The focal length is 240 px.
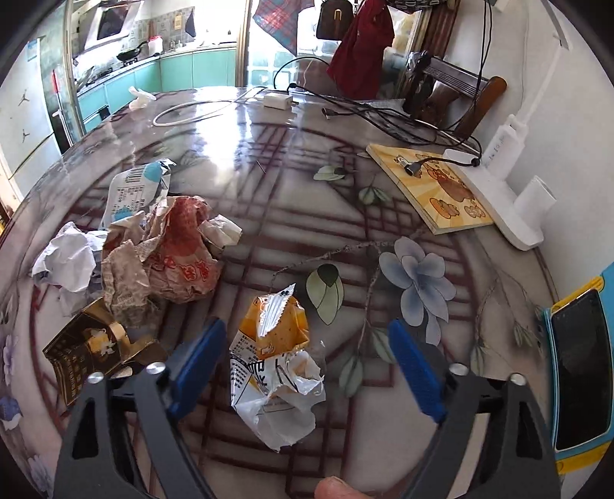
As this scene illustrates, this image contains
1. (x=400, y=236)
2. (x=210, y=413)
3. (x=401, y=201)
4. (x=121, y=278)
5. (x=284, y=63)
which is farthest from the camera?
(x=284, y=63)

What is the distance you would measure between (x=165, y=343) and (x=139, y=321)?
34 mm

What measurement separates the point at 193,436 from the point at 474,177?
0.416 m

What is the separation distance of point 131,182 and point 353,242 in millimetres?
195

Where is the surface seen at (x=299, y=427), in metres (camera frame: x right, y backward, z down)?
(-0.004, -0.087, 0.075)

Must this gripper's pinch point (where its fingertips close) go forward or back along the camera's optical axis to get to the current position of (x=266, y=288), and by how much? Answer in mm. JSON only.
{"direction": "forward", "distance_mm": 21}

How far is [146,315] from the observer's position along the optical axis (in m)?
0.095

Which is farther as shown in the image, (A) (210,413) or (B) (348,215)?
(B) (348,215)

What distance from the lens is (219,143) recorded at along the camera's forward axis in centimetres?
24.9

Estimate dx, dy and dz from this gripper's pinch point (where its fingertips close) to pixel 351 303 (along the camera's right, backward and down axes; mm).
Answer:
(28, -24, -7)

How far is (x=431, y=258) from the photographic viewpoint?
0.612 feet

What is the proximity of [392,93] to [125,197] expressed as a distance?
101.8cm

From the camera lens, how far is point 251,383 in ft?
0.289

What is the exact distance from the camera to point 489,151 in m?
0.273

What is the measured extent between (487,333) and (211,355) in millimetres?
203

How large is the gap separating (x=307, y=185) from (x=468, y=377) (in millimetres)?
199

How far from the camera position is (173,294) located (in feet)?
0.362

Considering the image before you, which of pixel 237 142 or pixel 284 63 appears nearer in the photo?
pixel 237 142

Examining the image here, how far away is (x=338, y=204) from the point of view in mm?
207

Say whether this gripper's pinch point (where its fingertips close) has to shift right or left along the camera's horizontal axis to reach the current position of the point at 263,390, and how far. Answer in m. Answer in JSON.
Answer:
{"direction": "left", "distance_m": 0.019}

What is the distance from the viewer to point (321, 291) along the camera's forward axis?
0.155m

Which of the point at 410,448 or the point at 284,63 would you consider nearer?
the point at 410,448

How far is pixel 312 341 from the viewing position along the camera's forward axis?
0.134 metres

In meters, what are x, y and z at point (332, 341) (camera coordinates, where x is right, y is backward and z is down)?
(0.015, -0.136, 0.049)

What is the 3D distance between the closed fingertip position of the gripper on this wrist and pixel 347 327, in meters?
0.028

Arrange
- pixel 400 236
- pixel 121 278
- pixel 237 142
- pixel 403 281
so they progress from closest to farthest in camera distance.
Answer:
1. pixel 121 278
2. pixel 403 281
3. pixel 400 236
4. pixel 237 142

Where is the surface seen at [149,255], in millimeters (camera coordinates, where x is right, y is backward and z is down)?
(-83, -104, -2)
